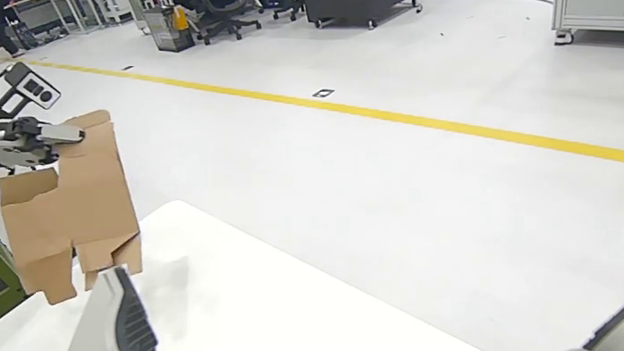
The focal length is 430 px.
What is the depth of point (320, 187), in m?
1.921
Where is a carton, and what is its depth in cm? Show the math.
Location: (73, 209)
Endpoints: (5, 226), (130, 193)
Size in the image = √((130 − 5)² + (226 − 193)²) = 129 px
True size ≈ 14.5 cm
Depth = focal length × true size ÷ size in the image = 430 × 14.5 ÷ 129 = 48.3 cm
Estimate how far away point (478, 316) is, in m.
1.290
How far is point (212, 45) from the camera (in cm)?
378.2
